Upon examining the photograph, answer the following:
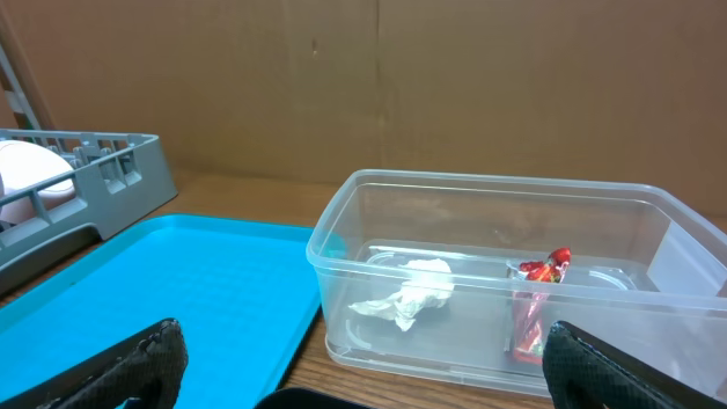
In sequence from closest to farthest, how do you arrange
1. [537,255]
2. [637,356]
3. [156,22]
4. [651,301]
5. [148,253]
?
[651,301], [637,356], [537,255], [148,253], [156,22]

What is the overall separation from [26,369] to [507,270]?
0.455 m

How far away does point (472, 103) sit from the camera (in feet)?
1.788

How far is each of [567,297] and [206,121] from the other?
65.7 centimetres

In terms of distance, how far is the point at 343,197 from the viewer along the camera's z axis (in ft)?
1.227

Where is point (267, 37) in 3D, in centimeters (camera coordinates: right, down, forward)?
(-15.1, -26.4, 58.9)

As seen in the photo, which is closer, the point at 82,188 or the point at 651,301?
the point at 651,301

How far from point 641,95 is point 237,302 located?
55.4 centimetres

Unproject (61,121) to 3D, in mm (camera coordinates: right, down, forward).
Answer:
(-663, -183, 814)

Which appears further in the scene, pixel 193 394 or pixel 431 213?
pixel 431 213

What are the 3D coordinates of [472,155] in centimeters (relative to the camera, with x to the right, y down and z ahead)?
(16.8, -7.5, 57.9)

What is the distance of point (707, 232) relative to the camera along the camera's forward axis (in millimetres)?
296

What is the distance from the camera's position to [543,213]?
402mm

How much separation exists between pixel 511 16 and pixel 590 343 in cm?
51.0

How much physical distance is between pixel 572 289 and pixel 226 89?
61.2 centimetres

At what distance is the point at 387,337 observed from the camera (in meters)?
0.304

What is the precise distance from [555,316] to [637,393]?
8.26 inches

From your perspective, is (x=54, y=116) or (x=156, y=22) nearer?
(x=156, y=22)

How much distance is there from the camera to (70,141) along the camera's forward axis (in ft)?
2.344

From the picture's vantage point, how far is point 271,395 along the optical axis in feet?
0.791

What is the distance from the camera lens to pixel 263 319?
364 mm

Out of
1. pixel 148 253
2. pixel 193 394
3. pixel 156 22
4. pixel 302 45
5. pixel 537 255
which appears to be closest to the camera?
pixel 193 394

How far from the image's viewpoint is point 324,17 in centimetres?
55.3
